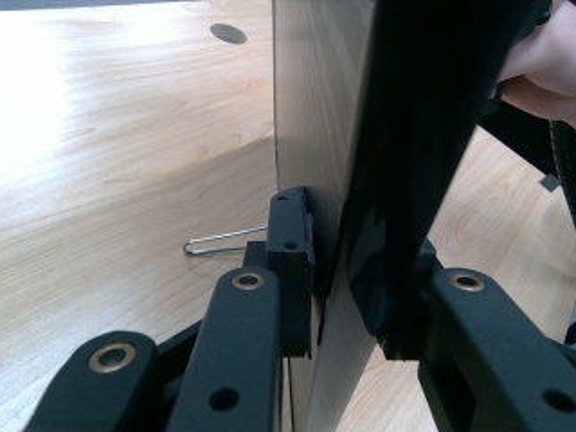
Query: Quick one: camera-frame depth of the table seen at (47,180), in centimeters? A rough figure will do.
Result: 28 centimeters.
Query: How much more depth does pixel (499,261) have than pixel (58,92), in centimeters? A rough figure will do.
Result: 5 centimeters.
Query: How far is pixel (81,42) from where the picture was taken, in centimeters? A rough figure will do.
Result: 40 centimeters.
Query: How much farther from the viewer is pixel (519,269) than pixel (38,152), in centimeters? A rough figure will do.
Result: 10 centimeters.
